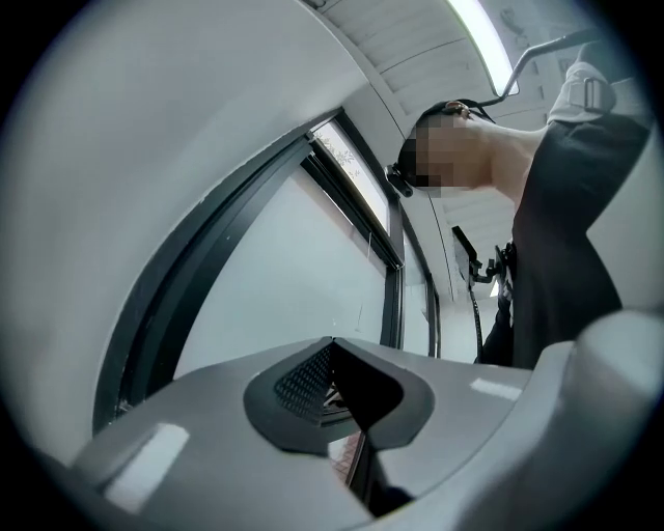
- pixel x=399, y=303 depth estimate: 869 mm.
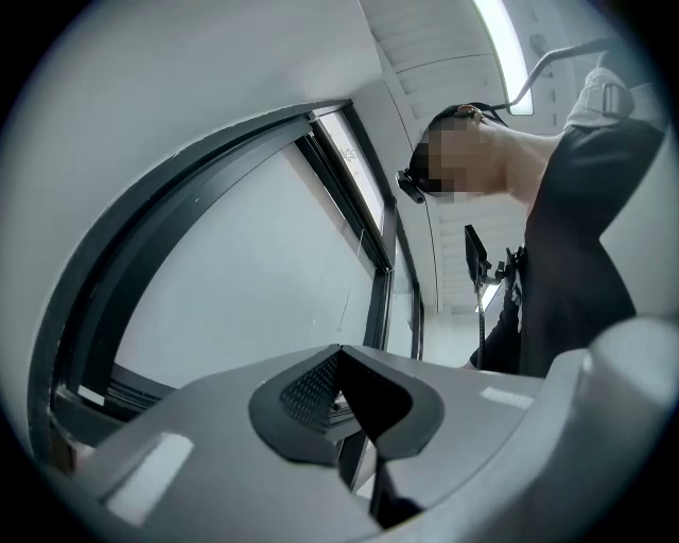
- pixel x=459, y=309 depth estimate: 3082 mm.
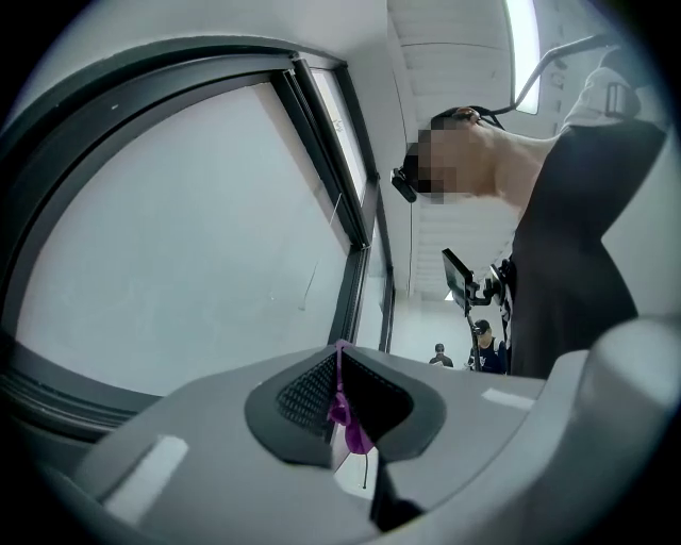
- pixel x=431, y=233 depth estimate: 2092 mm.
